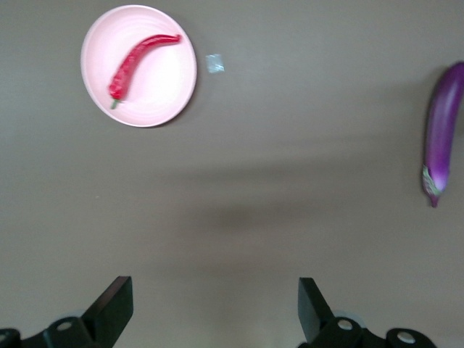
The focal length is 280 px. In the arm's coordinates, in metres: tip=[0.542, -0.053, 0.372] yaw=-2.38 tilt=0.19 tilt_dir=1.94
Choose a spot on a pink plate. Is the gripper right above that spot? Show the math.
Pink plate: at (163, 81)
Going straight down, the gripper lands at: (242, 158)
Gap right in the picture ≈ -0.140 m
Gap up in the picture ≈ 0.142 m
Picture right, in the arm's axes = (cos(yaw), sin(yaw)) = (cos(-2.38), sin(-2.38)) = (-0.724, -0.690)
Picture up, in the arm's axes = (-sin(yaw), cos(yaw)) = (0.690, -0.724)
Move = gap right × picture right + gap up × picture up = -0.140 × (-0.724, -0.690) + 0.142 × (0.690, -0.724) = (0.199, -0.006) m
Goal = tip + move = (0.542, -0.053) + (0.199, -0.006) = (0.741, -0.059) m
Length of the move = √(0.199² + (-0.006)²) = 0.199 m
Lined up (within 0.02 m)? 0.199 ≥ 0.02, so no
